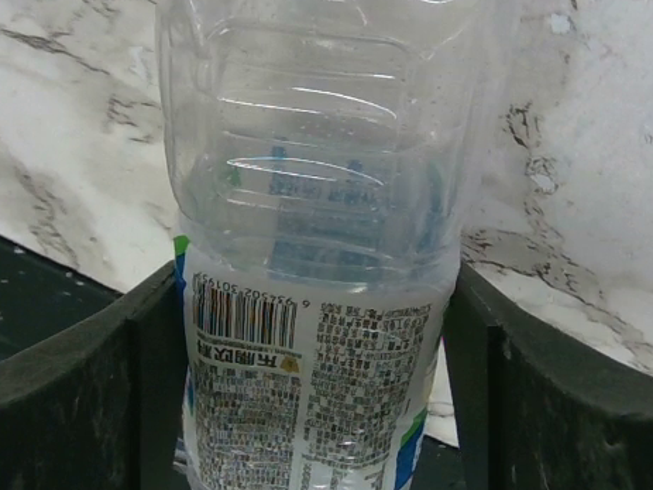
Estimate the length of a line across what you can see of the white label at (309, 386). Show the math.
Actual size ≈ 5.1 cm
Edge pixels: (190, 366), (425, 406)
Apparent size = √((425 - 190)² + (406 - 366)²) = 238 px
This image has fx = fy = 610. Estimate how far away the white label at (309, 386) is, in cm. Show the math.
Depth = focal length · actual size / apparent size = 610 · 5.1 / 238 = 13.1 cm
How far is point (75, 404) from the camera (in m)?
0.077
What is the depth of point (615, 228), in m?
0.182
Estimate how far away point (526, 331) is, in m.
0.098
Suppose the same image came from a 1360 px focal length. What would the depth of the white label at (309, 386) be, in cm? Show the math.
Depth = focal length · actual size / apparent size = 1360 · 5.1 / 238 = 29.1 cm
